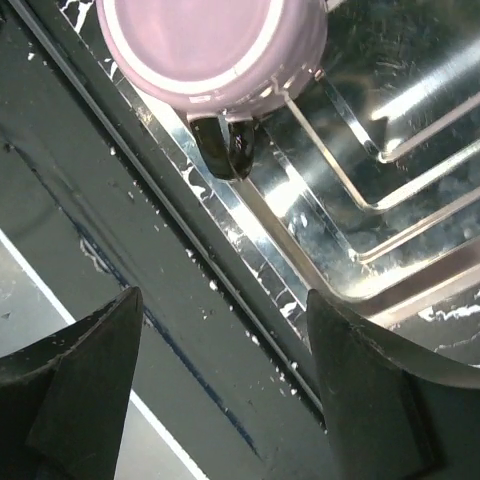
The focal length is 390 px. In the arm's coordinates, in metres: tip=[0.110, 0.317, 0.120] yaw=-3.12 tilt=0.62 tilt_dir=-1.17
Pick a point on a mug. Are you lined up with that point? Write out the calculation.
Mug: at (218, 59)
Where the gripper would land if lowered straight down: (268, 226)
Gap right in the image ≈ -0.006 m
Gap up in the image ≈ 0.085 m
Image right, in the arm's axes = (cos(yaw), sin(yaw)) = (cos(-3.12), sin(-3.12)) = (-1.000, -0.022)
Image up, in the arm's axes = (-sin(yaw), cos(yaw)) = (0.022, -1.000)
Move = gap right × image right + gap up × image up = -0.006 × (-1.000, -0.022) + 0.085 × (0.022, -1.000) = (0.008, -0.085) m
Target = tip + move = (0.110, 0.317) + (0.008, -0.085) = (0.118, 0.232) m
Length of the move = √(0.008² + (-0.085)²) = 0.085 m
Lined up (within 0.02 m)? 0.085 ≥ 0.02, so no
